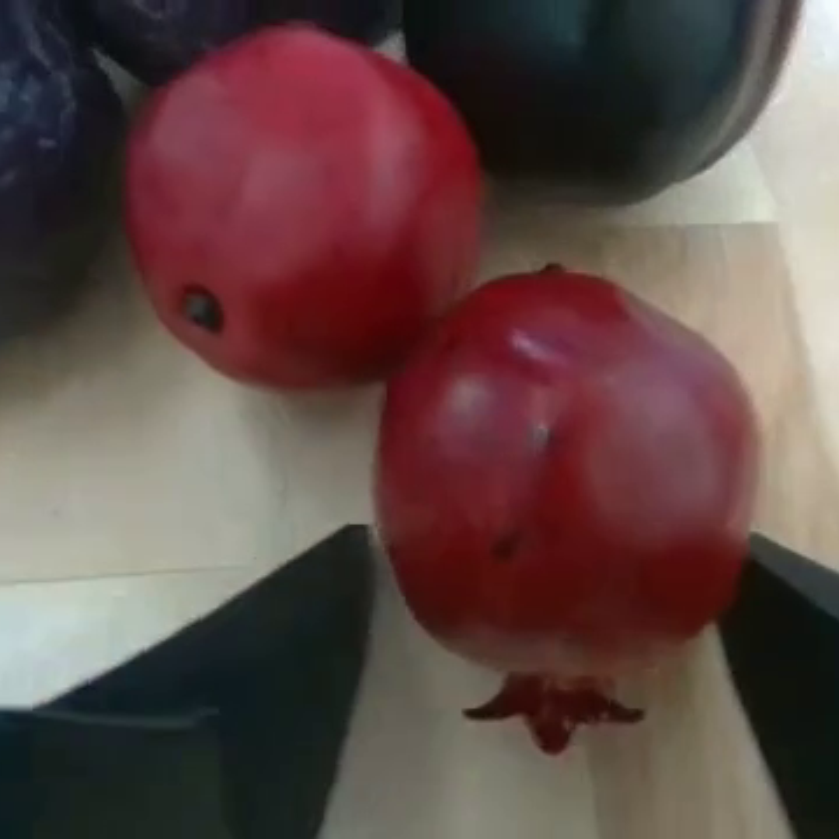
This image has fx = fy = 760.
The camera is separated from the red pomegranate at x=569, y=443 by 7.6 centimeters.
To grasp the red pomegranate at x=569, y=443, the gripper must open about 4.5 centimeters.
